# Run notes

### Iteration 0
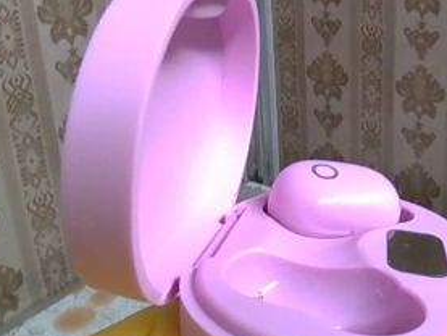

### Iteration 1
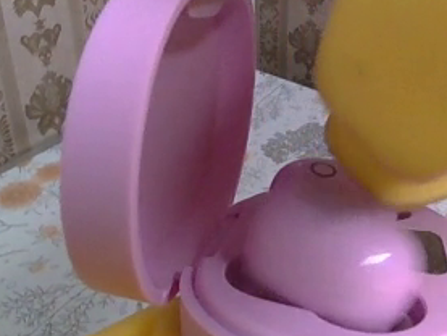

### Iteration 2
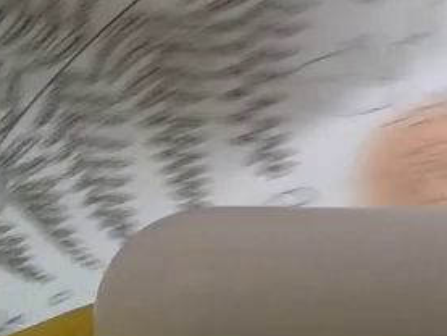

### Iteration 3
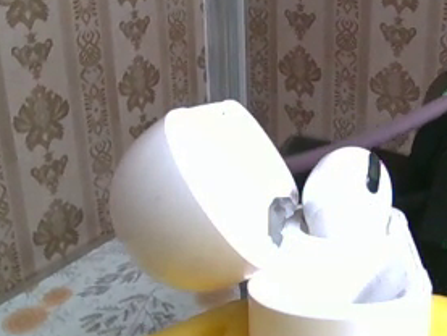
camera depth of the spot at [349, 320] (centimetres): 6
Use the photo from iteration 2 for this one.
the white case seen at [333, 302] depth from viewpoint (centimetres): 7
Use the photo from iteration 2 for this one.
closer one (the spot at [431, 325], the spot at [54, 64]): spot at [431, 325]
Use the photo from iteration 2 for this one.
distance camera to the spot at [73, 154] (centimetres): 15
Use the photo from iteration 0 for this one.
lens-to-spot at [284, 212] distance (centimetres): 9
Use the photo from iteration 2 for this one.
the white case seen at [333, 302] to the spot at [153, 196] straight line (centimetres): 9
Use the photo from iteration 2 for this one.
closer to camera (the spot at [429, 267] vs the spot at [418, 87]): spot at [429, 267]
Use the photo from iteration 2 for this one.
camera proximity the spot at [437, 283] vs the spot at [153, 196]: spot at [437, 283]
